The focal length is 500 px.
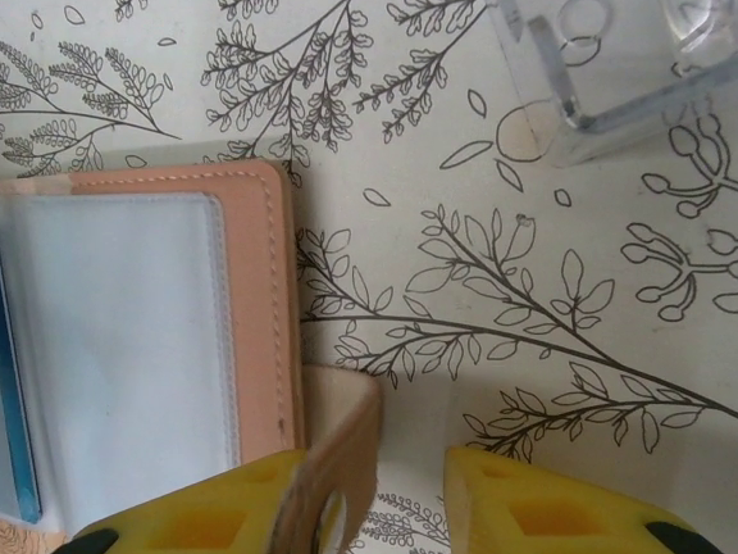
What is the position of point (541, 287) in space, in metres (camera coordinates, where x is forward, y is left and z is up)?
(0.083, -0.029, -0.002)

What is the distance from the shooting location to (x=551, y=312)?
0.08m

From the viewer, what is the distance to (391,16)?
86 mm

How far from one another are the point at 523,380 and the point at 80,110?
0.12m

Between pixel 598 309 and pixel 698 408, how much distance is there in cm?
2.1

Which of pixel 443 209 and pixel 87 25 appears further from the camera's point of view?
pixel 87 25

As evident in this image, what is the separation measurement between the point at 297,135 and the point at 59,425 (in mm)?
101

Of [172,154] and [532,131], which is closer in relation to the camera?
[532,131]

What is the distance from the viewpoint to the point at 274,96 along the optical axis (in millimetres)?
98

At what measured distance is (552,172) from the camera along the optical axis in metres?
0.08

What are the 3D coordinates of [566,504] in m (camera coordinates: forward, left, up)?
(0.070, -0.028, -0.032)

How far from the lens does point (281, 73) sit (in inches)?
3.79

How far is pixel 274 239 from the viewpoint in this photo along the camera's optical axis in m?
0.10

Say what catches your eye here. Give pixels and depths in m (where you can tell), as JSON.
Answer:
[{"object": "clear plastic tray", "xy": [625, 53]}, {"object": "snap strap", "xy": [345, 444], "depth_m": 0.082}]

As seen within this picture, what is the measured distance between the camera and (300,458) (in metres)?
0.08

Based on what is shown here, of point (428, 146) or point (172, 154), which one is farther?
point (172, 154)

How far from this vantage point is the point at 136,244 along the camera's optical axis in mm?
110

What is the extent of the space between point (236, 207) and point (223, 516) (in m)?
0.06
